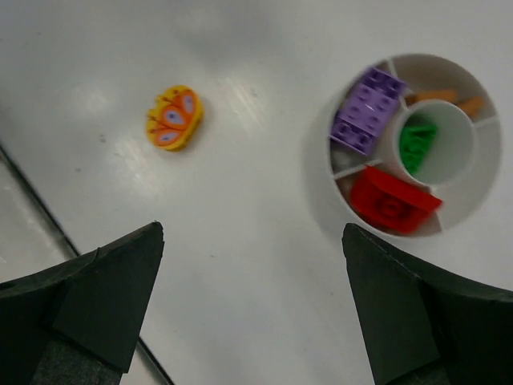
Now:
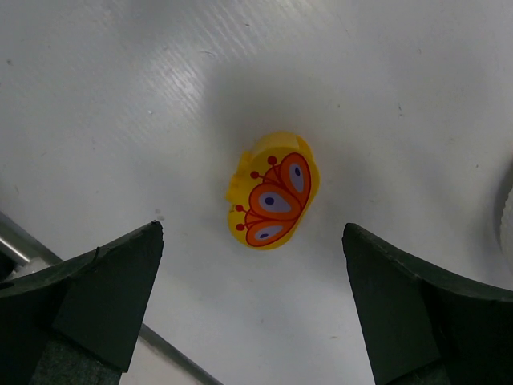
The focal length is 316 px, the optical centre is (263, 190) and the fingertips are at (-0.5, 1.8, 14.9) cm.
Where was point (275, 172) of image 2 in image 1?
[177, 99]
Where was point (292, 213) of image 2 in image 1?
[184, 126]
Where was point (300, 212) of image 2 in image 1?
[188, 126]
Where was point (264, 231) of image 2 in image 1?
[165, 135]
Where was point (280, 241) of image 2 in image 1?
[175, 143]
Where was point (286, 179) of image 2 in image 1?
[183, 104]
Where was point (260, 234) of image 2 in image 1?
[163, 137]
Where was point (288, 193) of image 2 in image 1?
[183, 113]
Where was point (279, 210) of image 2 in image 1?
[177, 122]
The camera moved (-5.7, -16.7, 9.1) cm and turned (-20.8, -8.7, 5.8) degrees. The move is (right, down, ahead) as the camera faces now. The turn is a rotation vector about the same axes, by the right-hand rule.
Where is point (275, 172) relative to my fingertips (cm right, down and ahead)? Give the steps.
Match in image 1: (177, 99)
Lens distortion: small
Without the rotation = (177, 99) rotated by (20.8, 8.7, -5.8) degrees = (200, -31)
Disparity in y = -31 − 172 = -203 px
Pixels from centre = -31 − 190 = -221 px
Depth = (focal length × move down − pixels from centre × move ahead) / disparity = (316 × (-16.7) − (-221) × 9.1) / (-203) = (-5277.2 − (-2011.1)) / (-203) = -3266.1 / (-203) = 16.1 cm
Right of the camera = (x − centre x) × depth / focal length = (275 − 263) × 16.1 / 316 = 0.6 cm
Down from the camera = (y − centre y) × depth / focal length = (172 − 190) × 16.1 / 316 = -0.9 cm
Offset = (right, down, depth) − fingertips = (0.6, -0.9, 16.1) − (-0.5, 1.8, 14.9) = (1.1, -2.7, 1.2) cm
If I closed now, would that point be between the fingertips? no
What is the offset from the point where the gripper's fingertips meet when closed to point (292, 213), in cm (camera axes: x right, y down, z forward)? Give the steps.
Match in image 1: (184, 126)
Lens distortion: small
Without the rotation = (184, 126) rotated by (20.8, 8.7, -5.8) degrees = (213, 2)
Disparity in y = 2 − 213 = -211 px
Pixels from centre = 2 − 190 = -188 px
Depth = (focal length × move down − pixels from centre × move ahead) / disparity = (316 × (-16.7) − (-188) × 9.1) / (-211) = (-5277.2 − (-1710.8)) / (-211) = -3566.4 / (-211) = 16.9 cm
Right of the camera = (x − centre x) × depth / focal length = (292 − 263) × 16.9 / 316 = 1.6 cm
Down from the camera = (y − centre y) × depth / focal length = (213 − 190) × 16.9 / 316 = 1.2 cm
Offset = (right, down, depth) − fingertips = (1.6, 1.2, 16.9) − (-0.5, 1.8, 14.9) = (2.1, -0.6, 2.0) cm
If I closed now, would that point be between the fingertips? no
